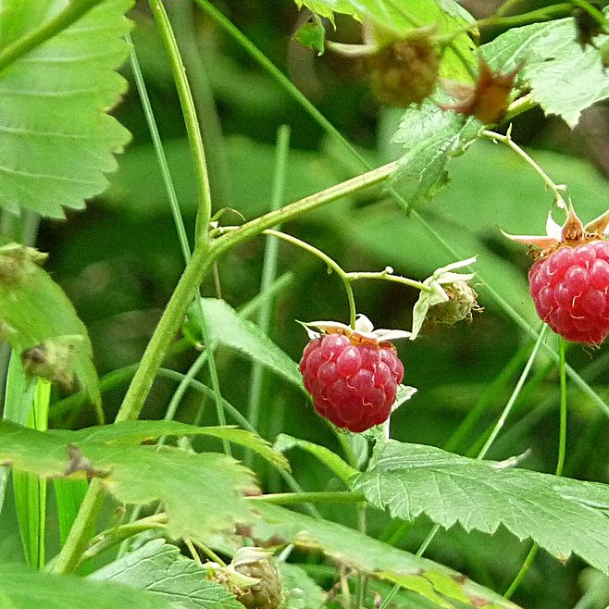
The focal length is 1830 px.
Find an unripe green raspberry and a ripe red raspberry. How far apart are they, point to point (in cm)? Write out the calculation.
Unripe green raspberry: pixel (404, 71), depth ≈ 21.6 cm
Ripe red raspberry: pixel (580, 278), depth ≈ 27.6 cm
Offset across the image ≈ 3.3 cm
Depth offset = 27.6 − 21.6 = 6.0 cm
Distance = √(offset across the image² + depth offset²) = √(3.3² + 6.0²) = 6.8 cm
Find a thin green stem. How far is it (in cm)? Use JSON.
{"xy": [174, 322], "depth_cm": 24.5}
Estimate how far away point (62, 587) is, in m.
0.206
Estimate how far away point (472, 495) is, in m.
0.244
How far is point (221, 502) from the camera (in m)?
0.212
